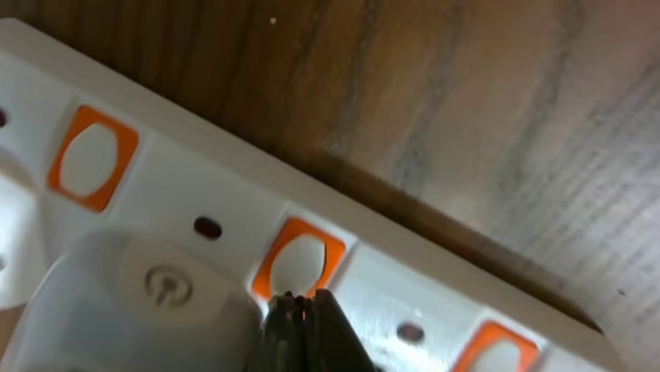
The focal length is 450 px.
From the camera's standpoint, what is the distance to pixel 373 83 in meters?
0.107

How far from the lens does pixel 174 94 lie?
113 mm

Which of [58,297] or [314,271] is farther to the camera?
[314,271]

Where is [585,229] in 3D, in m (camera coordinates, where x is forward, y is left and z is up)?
(0.120, -0.065, -0.011)

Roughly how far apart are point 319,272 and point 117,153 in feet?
0.181

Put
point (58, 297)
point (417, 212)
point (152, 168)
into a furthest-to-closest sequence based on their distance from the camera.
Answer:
point (417, 212)
point (152, 168)
point (58, 297)

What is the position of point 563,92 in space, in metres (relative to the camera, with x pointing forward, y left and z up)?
(0.105, -0.053, 0.021)

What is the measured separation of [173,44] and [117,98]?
20 millimetres

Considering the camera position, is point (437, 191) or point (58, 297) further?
point (437, 191)

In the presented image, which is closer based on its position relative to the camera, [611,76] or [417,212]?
[611,76]

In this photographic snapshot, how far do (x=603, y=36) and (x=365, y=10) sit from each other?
0.051 metres

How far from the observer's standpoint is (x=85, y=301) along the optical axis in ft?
0.258

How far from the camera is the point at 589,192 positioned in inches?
4.55

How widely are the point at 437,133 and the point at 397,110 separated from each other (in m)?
0.011

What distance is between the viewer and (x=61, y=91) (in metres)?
0.095

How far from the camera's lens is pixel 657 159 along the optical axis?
110mm

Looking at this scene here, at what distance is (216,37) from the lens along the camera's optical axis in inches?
4.16

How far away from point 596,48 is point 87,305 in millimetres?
116

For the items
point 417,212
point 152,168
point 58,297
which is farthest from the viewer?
point 417,212

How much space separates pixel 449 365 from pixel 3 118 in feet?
0.403

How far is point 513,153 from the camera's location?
0.369ft

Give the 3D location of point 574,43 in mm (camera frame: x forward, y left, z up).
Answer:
(99, -52, 31)

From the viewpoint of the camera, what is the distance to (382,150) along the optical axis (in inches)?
4.54
